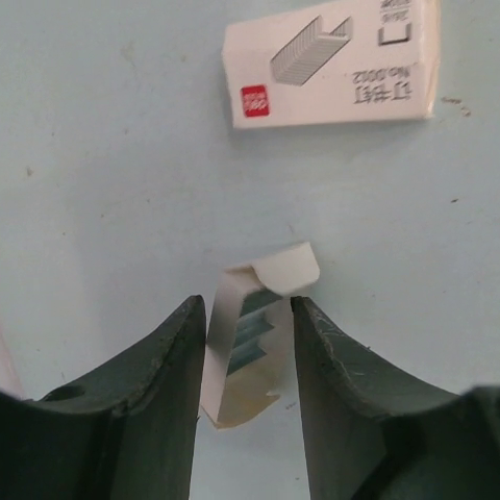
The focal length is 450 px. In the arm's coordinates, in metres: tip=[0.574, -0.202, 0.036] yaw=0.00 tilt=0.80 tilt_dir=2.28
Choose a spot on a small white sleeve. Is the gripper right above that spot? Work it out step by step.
Small white sleeve: pixel (274, 273)
Going straight down, the gripper lands at: (248, 304)
Error right in the image ≈ 0.010 m
Error up in the image ≈ 0.013 m
Image right, in the arm's axes = (cos(yaw), sin(yaw)) = (cos(0.00), sin(0.00)) = (1.000, 0.000)
Image up, in the arm's axes = (-sin(yaw), cos(yaw)) = (0.000, 1.000)
Move = error right × image right + error up × image up = 0.010 × (1.000, 0.000) + 0.013 × (0.000, 1.000) = (0.010, 0.013) m
Target = tip + move = (0.574, -0.202) + (0.010, 0.013) = (0.584, -0.189) m
Distance to move = √(0.010² + 0.013²) = 0.016 m
Lined up (within 0.02 m)? 0.016 < 0.02, so yes
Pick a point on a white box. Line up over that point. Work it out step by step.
White box: pixel (330, 63)
Going straight down, the gripper lands at: (248, 304)
Error right in the image ≈ 0.029 m
Error up in the image ≈ 0.073 m
Image right, in the arm's axes = (cos(yaw), sin(yaw)) = (cos(0.00), sin(0.00)) = (1.000, 0.000)
Image up, in the arm's axes = (-sin(yaw), cos(yaw)) = (0.000, 1.000)
Move = error right × image right + error up × image up = 0.029 × (1.000, 0.000) + 0.073 × (0.000, 1.000) = (0.029, 0.073) m
Target = tip + move = (0.574, -0.202) + (0.029, 0.073) = (0.603, -0.129) m
Distance to move = √(0.029² + 0.073²) = 0.079 m
Lined up before the move (within 0.02 m)? 0.079 ≥ 0.02, so no
